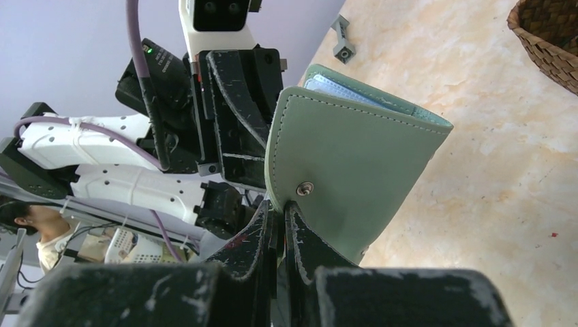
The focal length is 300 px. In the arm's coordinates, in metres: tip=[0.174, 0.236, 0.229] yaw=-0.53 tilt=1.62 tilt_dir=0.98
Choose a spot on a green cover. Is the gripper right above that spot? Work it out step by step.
Green cover: pixel (347, 146)
Going straight down, the gripper lands at: (488, 303)
Gap right in the picture ≈ 0.045 m, ignoring height (the point only appears left of the landing spot because of the viewpoint)
Gap up in the picture ≈ 0.006 m
Picture right, in the arm's axes = (cos(yaw), sin(yaw)) = (cos(-0.53), sin(-0.53)) = (0.863, -0.506)
Picture up, in the arm's axes = (-sin(yaw), cos(yaw)) = (0.506, 0.863)
Move = gap right × picture right + gap up × picture up = 0.045 × (0.863, -0.506) + 0.006 × (0.506, 0.863) = (0.042, -0.018) m
Target = tip + move = (0.174, 0.236) + (0.042, -0.018) = (0.216, 0.218) m
Distance to move = √(0.042² + (-0.018)²) = 0.046 m
Lined up (within 0.02 m)? 0.046 ≥ 0.02, so no
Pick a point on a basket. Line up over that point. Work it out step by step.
Basket: pixel (542, 20)
Going straight down, the gripper lands at: (488, 303)
Gap right in the picture ≈ 0.163 m
Gap up in the picture ≈ 0.178 m
Picture right, in the arm's axes = (cos(yaw), sin(yaw)) = (cos(-0.53), sin(-0.53)) = (0.863, -0.506)
Picture up, in the arm's axes = (-sin(yaw), cos(yaw)) = (0.506, 0.863)
Move = gap right × picture right + gap up × picture up = 0.163 × (0.863, -0.506) + 0.178 × (0.506, 0.863) = (0.231, 0.071) m
Target = tip + move = (0.174, 0.236) + (0.231, 0.071) = (0.405, 0.307) m
Distance to move = √(0.231² + 0.071²) = 0.242 m
Lined up already (within 0.02 m)? 0.242 ≥ 0.02, so no
